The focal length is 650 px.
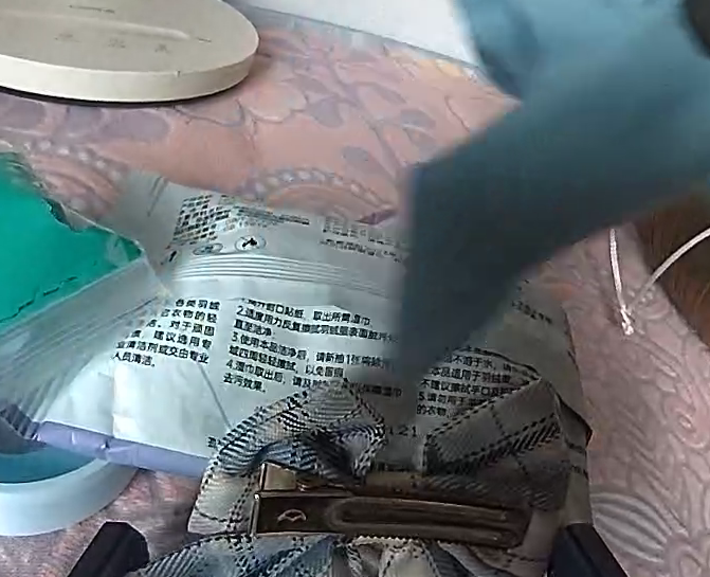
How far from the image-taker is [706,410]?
9.31 inches

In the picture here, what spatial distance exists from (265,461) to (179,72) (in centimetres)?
17.1

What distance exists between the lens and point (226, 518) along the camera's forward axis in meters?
0.101

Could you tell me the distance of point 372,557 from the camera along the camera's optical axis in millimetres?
109

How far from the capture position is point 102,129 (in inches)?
8.38

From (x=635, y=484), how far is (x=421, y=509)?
0.122 metres

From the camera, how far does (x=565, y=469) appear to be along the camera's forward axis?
11.9 cm

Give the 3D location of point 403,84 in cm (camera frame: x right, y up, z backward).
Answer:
(2.6, 10.8, -33.3)

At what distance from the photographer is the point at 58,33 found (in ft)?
0.719

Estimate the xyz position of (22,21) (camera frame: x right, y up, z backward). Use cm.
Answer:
(-12.9, 10.9, -21.9)

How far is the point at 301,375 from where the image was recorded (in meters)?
0.125

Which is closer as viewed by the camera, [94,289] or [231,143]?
[94,289]

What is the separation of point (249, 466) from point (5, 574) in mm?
58

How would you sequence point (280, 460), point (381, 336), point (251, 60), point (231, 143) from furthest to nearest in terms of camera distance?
point (251, 60) > point (231, 143) > point (381, 336) > point (280, 460)

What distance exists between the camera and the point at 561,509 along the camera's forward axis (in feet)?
0.376

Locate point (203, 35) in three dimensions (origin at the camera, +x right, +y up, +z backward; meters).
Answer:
(-0.064, 0.111, -0.262)

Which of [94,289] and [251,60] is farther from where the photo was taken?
[251,60]

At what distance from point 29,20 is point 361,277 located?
190 millimetres

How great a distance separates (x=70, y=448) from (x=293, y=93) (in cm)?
20.5

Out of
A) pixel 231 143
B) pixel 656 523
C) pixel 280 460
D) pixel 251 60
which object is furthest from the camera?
pixel 251 60

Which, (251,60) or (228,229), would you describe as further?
(251,60)

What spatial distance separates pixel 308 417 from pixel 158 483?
0.164 ft

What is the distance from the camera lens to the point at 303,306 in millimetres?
130
